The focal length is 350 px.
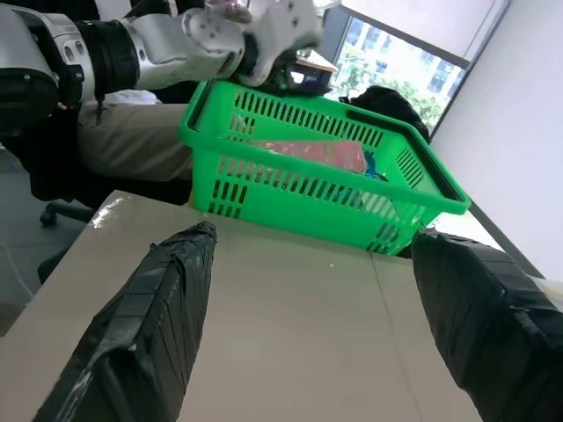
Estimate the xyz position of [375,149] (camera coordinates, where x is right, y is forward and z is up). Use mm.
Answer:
(205, 723, 127)

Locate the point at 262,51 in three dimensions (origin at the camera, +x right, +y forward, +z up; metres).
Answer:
(-0.015, 0.351, 0.162)

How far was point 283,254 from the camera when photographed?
447mm

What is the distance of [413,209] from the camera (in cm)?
46.6

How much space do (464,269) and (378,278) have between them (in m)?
0.415

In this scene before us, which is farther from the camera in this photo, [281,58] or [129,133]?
[129,133]

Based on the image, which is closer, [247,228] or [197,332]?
[197,332]

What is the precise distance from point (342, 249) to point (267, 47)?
284mm

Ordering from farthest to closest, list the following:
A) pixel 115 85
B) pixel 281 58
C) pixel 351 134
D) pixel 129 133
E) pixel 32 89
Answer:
pixel 129 133, pixel 351 134, pixel 281 58, pixel 115 85, pixel 32 89

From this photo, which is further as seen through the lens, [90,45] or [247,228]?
[247,228]

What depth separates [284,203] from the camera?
460 mm

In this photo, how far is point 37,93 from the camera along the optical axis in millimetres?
237

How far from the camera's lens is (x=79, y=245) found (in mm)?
375

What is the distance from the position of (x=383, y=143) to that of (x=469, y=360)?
68.9 centimetres

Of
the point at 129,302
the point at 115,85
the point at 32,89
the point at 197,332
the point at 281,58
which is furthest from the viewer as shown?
the point at 281,58

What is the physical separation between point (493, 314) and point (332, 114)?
0.656m

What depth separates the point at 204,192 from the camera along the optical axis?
1.486 ft

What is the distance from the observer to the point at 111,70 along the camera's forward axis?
10.96 inches

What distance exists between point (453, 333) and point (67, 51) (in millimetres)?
302

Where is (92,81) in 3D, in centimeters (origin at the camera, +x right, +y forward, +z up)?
(-14.8, 27.5, 10.4)

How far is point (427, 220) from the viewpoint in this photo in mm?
475

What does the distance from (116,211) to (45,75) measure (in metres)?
0.221

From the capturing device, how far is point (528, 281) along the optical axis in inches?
2.61
